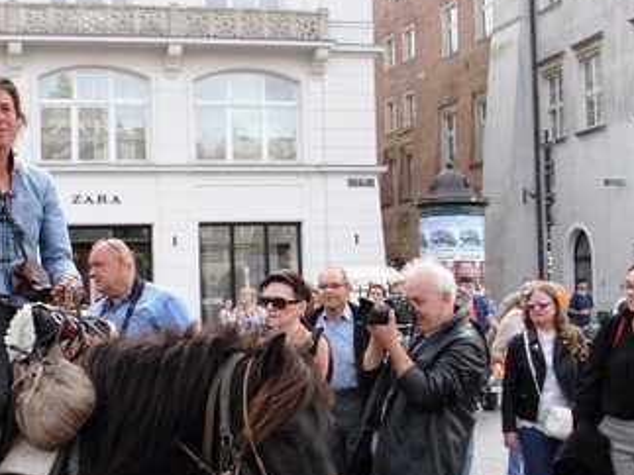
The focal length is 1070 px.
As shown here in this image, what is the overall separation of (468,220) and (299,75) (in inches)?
296

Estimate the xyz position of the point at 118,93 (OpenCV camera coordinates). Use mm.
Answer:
(-5109, -3699, 27714)

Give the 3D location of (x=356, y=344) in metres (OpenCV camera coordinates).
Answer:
(0.30, 0.83, 8.35)

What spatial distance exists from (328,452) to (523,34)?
3327 cm

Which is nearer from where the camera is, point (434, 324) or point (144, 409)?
point (144, 409)

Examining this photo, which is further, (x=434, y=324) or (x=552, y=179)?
(x=552, y=179)

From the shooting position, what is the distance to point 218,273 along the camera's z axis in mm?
28098

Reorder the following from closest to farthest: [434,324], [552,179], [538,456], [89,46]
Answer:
[434,324]
[538,456]
[89,46]
[552,179]

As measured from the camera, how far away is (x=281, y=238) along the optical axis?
28.8 metres

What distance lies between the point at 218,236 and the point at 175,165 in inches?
85.8

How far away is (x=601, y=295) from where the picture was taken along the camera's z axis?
1265 inches

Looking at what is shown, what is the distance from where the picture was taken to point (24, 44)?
26.6 metres

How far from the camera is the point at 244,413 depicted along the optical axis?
12.4 ft

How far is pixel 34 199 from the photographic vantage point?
4.85 metres

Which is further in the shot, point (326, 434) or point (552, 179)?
point (552, 179)

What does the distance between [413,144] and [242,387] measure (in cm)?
4093

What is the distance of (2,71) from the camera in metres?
26.6

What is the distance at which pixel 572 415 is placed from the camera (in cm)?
739

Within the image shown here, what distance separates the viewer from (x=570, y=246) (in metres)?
33.8

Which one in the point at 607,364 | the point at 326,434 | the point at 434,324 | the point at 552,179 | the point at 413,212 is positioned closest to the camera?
the point at 326,434

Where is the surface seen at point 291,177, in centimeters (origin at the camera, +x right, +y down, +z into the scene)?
(-70, -156, 2871)

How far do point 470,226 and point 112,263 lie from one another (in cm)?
1757

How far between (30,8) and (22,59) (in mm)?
1258
